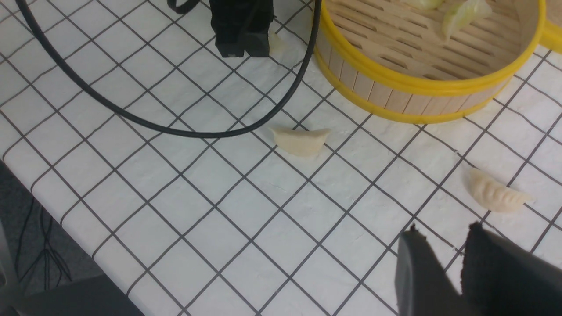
At what distance from the camera does the spot at pixel [262, 83] appear (mm)?
=> 434
Quick one: depth of the spot at pixel [486, 45] (mm)?
=> 405
Tell me the distance from the viewpoint to the spot at pixel [266, 291]. (Unit: mm)
=> 344
Which one's further back, the spot at pixel [286, 92] or the spot at pixel [181, 242]?
=> spot at pixel [286, 92]
Between the spot at pixel [145, 55] and the spot at pixel [229, 49], which is at greater depth?
=> spot at pixel [145, 55]
Please give distance of the spot at pixel [229, 49] from the spot at pixel [486, 45]. (Unit: mm)
=> 258
